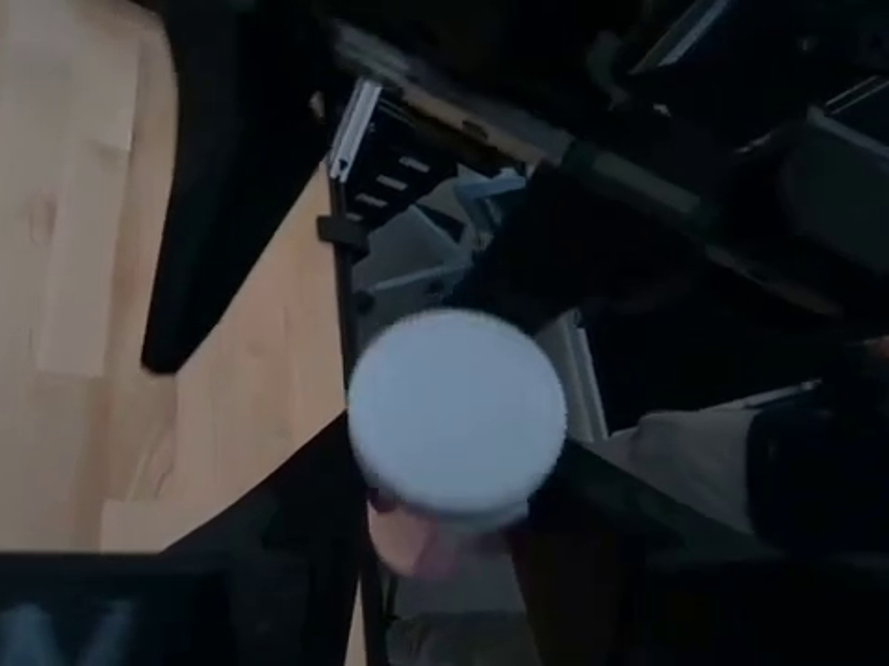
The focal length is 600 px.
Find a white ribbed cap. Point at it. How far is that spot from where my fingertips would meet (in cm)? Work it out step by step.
Where the fingertips would meet: pixel (438, 443), depth ≈ 11.0 cm
White ribbed cap: pixel (455, 399), depth ≈ 7.5 cm
Forward = object depth − fingertip depth = 7.5 − 11.0 = -3.5 cm
Right of the fingertips ≈ -0.1 cm
Down from the fingertips ≈ -1.1 cm
Total distance = √(forward² + right² + down²) = √((-3.5)² + (-0.1)² + (-1.1)²) = 3.7 cm
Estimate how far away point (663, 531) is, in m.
0.06
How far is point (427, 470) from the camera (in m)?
0.07
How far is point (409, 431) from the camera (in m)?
0.07
